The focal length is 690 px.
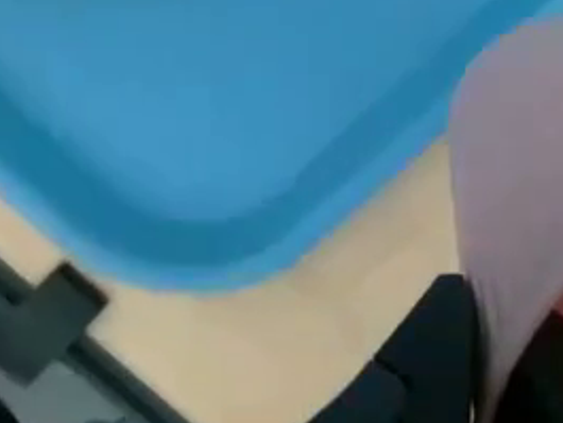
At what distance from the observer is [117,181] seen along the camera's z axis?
28.2 cm

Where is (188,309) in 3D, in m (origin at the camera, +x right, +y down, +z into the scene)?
(-0.038, 0.041, 0.302)

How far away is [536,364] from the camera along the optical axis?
0.069 m

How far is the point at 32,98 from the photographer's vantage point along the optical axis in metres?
0.279

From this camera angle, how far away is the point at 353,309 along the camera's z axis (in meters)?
0.287

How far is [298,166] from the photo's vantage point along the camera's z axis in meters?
0.265

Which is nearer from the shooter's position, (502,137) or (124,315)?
(502,137)

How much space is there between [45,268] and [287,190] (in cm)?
11.2

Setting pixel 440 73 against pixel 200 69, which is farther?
pixel 200 69

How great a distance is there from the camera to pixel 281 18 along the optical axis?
24.7 centimetres

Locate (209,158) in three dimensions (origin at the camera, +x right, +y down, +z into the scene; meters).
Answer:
(-0.027, -0.021, 0.272)

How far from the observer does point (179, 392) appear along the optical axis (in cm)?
31.9

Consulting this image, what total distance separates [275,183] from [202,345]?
85 mm

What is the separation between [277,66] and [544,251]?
0.634ft

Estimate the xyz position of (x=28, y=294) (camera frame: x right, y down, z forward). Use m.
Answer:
(-0.103, 0.034, 0.308)

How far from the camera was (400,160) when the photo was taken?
0.772ft

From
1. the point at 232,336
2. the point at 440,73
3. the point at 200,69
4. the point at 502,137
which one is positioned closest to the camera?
the point at 502,137

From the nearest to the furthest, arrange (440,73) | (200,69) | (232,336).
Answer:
(440,73)
(200,69)
(232,336)

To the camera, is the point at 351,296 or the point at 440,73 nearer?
the point at 440,73

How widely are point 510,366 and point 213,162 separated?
212mm

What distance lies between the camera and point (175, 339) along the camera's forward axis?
311 mm

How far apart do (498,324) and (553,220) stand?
0.53 inches

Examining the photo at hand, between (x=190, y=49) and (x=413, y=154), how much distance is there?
0.300ft
